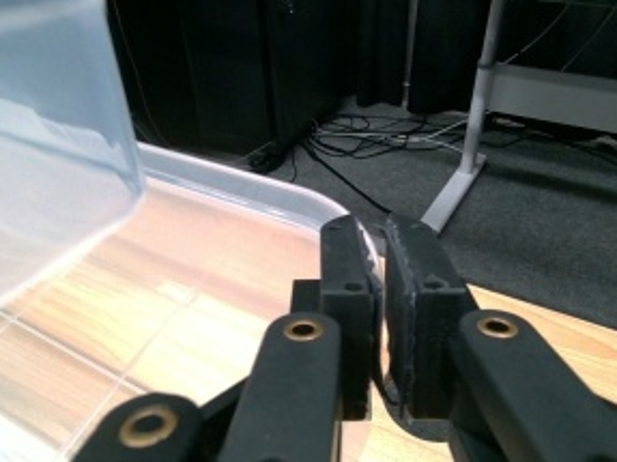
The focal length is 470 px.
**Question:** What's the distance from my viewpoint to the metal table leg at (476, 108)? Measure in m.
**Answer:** 1.38 meters.

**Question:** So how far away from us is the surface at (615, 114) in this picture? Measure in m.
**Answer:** 1.24 meters.

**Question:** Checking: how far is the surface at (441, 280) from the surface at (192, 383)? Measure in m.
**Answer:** 0.20 meters.

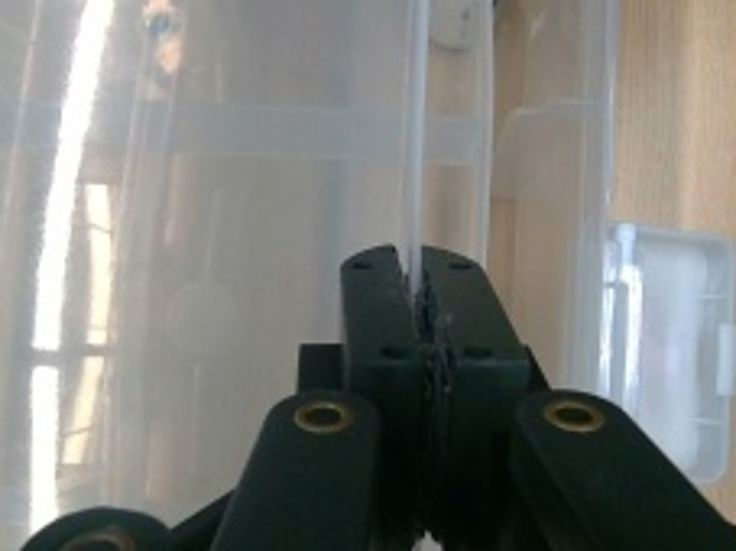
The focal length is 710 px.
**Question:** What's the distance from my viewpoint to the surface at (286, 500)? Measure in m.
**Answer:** 0.06 meters.

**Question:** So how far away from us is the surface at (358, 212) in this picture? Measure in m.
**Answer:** 0.21 meters.

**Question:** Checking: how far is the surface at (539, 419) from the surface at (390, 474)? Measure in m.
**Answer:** 0.02 meters.

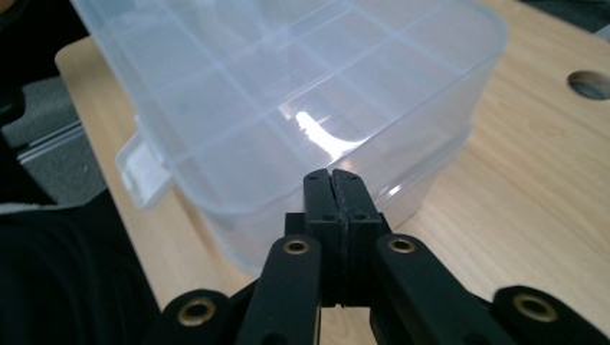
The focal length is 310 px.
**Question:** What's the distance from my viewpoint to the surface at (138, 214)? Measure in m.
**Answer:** 0.32 meters.

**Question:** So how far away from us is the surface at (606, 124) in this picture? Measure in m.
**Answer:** 0.33 meters.

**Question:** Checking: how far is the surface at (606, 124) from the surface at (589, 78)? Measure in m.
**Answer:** 0.08 meters.

